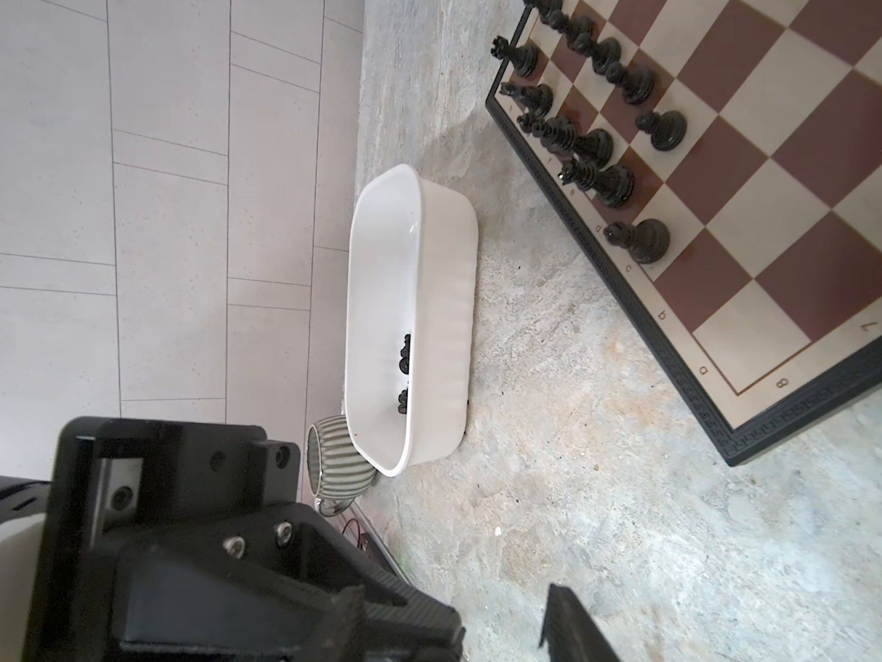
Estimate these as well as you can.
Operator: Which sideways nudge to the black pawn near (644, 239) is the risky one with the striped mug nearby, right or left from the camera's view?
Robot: Left.
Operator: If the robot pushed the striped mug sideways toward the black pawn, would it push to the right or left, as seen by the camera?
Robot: Right.
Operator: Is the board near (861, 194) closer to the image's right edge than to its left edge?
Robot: Yes.
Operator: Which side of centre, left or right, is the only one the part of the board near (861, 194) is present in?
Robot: Right.
